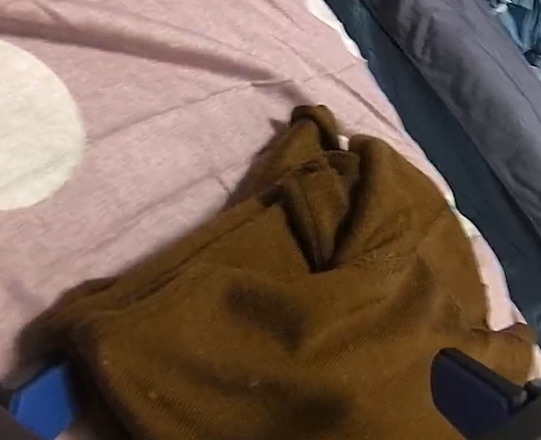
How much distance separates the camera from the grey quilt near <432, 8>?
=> ~32.7 in
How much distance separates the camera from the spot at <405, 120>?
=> ~34.1 in
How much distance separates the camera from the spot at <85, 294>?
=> ~5.7 in
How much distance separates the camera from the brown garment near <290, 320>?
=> ~6.7 in
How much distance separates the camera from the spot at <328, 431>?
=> ~6.5 in
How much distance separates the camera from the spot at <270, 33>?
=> ~11.4 in
